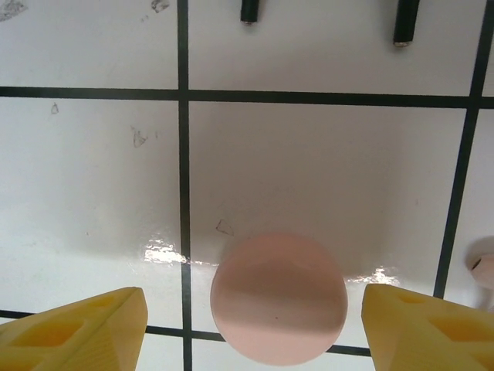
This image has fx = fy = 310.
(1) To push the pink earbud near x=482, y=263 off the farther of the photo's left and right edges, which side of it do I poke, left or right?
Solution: right
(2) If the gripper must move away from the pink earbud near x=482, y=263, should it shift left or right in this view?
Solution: left
